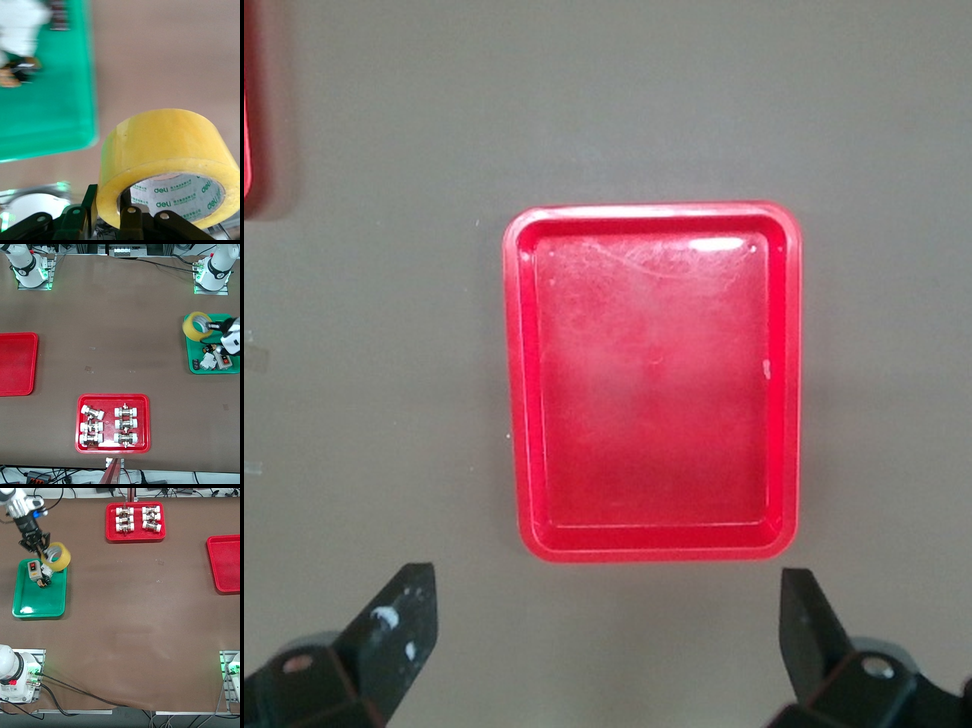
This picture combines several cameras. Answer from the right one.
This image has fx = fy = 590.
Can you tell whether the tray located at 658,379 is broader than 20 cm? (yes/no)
yes
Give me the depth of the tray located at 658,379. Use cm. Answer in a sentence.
From the lens, the tray located at 658,379 is about 56.7 cm away.
